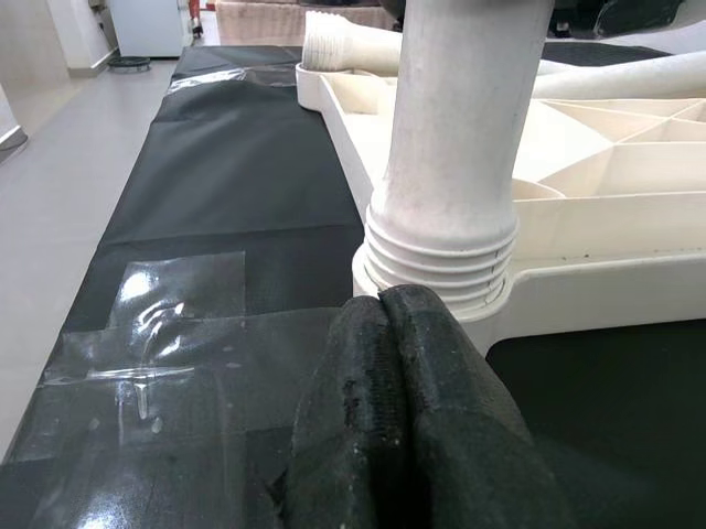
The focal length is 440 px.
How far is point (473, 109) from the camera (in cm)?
12.5
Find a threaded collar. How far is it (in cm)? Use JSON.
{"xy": [440, 248], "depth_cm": 14.7}
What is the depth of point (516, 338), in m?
0.19
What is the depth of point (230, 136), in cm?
36.9
